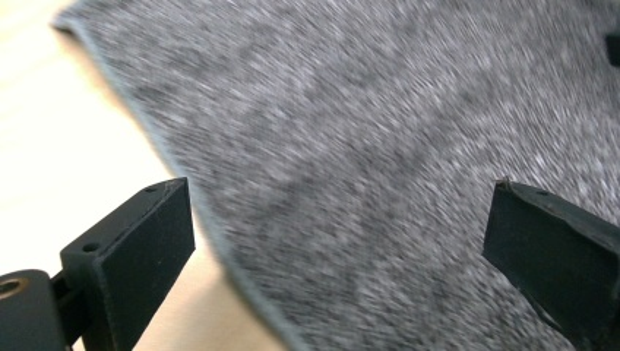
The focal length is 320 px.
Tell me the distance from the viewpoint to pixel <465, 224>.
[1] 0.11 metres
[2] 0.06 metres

1

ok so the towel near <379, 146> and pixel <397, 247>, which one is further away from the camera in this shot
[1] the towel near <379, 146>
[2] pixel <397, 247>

1

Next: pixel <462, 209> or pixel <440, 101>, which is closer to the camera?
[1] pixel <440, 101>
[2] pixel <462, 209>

2

